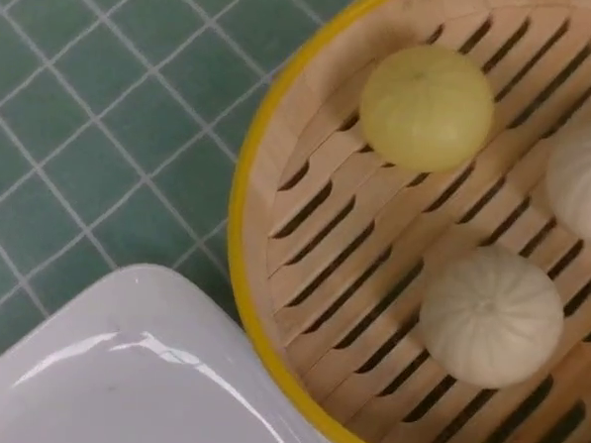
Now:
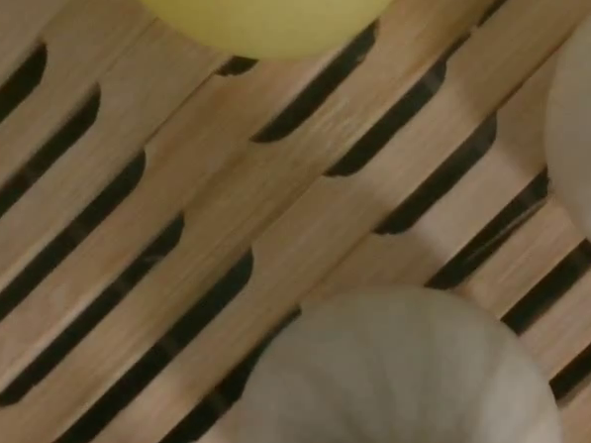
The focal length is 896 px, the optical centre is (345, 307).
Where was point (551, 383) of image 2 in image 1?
[565, 305]
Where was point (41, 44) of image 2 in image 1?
[330, 180]
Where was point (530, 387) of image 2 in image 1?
[544, 285]
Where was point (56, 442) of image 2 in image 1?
[334, 346]
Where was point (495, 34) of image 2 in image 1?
[528, 161]
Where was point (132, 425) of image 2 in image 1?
[368, 337]
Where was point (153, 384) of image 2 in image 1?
[378, 318]
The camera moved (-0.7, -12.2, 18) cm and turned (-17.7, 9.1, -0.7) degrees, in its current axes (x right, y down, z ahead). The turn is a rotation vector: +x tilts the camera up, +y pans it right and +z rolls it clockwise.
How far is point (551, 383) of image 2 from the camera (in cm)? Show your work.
In image 1: (565, 305)
Lens distortion: small
With the camera's turn undone = (565, 305) rotated by (17.7, -9.1, 0.7) degrees = (426, 24)
Shift in y = 24 − 383 = -359 px
Pixels from centre = 24 − 307 = -283 px
Depth = (focal length × move down − pixels from centre × move ahead) ÷ shift = (896 × (-12.2) − (-283) × 18) ÷ (-359) = (-10931.2 − (-5094)) ÷ (-359) = -5837.2 ÷ (-359) = 16.3 cm
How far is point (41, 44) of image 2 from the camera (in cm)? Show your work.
In image 1: (330, 180)
Lens distortion: small
With the camera's turn undone = (330, 180) rotated by (17.7, -9.1, 0.7) degrees = (180, -132)
Shift in y = -132 − 44 = -176 px
Pixels from centre = -132 − 307 = -439 px
Depth = (focal length × move down − pixels from centre × move ahead) ÷ shift = (896 × (-12.2) − (-439) × 18) ÷ (-176) = (-10931.2 − (-7902)) ÷ (-176) = -3029.2 ÷ (-176) = 17.2 cm
